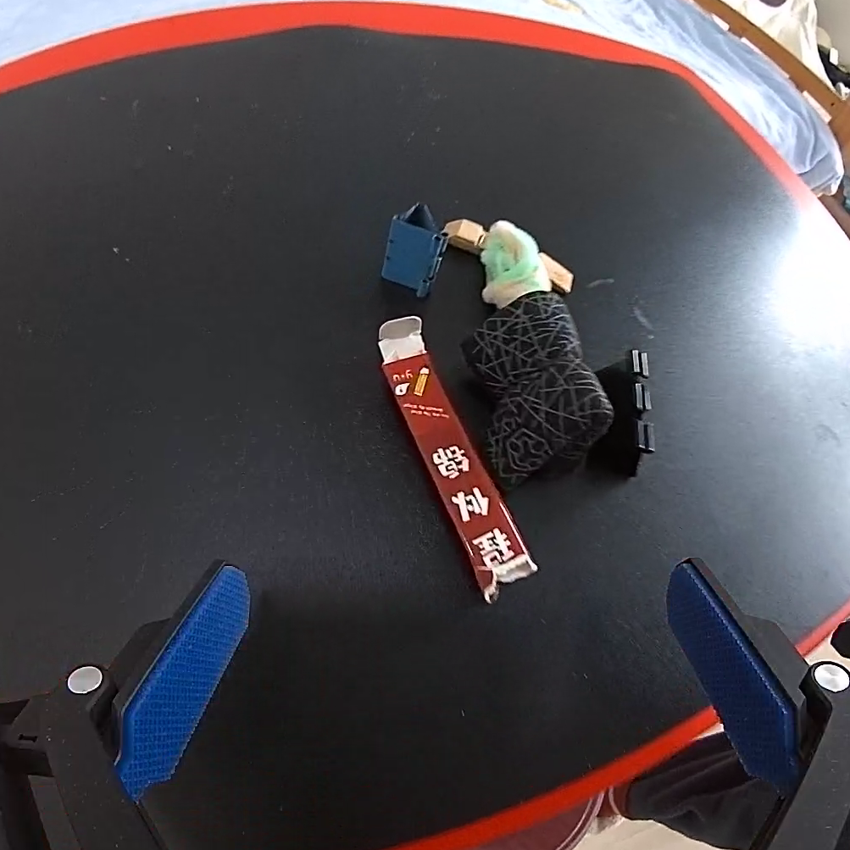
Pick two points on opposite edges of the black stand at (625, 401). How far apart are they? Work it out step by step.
Real size ~ 4.5 cm
Edges: (622, 474), (628, 351)
Apparent size = sqrt((628 - 622)**2 + (474 - 351)**2) = 123 px
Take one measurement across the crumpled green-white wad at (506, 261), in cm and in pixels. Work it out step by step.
Real size ~ 2.3 cm
Edges: (483, 270), (539, 251)
Apparent size = sqrt((539 - 483)**2 + (270 - 251)**2) = 59 px
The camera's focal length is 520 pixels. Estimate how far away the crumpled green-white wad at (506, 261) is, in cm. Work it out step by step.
Distance = focal length * real size / apparent size = 520 * 2.3 / 59 = 20.3 cm
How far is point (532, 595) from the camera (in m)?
0.158
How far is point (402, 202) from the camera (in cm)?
22.0
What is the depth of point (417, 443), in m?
0.155
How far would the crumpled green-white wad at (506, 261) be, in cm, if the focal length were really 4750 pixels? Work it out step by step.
Distance = focal length * real size / apparent size = 4750 * 2.3 / 59 = 185.2 cm
